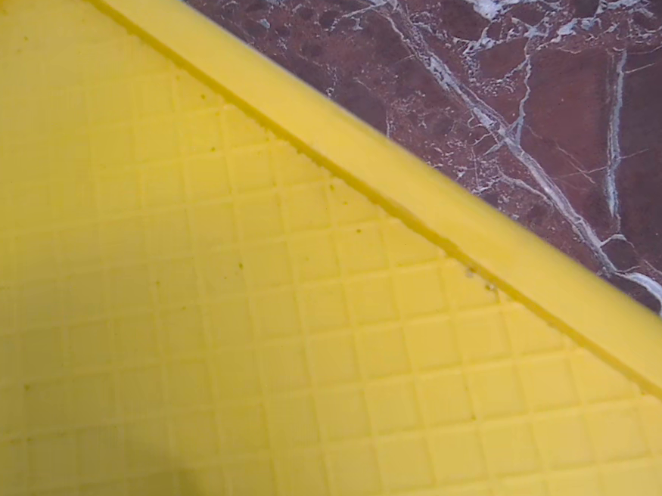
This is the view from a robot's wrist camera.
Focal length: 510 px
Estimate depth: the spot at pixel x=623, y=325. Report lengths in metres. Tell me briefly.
The camera sees the spot at pixel x=623, y=325 at a depth of 0.112 metres.
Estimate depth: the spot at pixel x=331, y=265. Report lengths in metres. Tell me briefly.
The camera sees the spot at pixel x=331, y=265 at a depth of 0.110 metres.
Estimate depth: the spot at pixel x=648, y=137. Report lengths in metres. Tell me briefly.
The camera sees the spot at pixel x=648, y=137 at a depth of 0.399 metres.
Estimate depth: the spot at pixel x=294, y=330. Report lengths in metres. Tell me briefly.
The camera sees the spot at pixel x=294, y=330 at a depth of 0.106 metres.
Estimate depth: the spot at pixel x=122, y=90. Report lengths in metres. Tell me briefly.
The camera sees the spot at pixel x=122, y=90 at a depth of 0.109 metres.
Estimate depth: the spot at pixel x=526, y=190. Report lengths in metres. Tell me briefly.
The camera sees the spot at pixel x=526, y=190 at a depth of 0.375 metres.
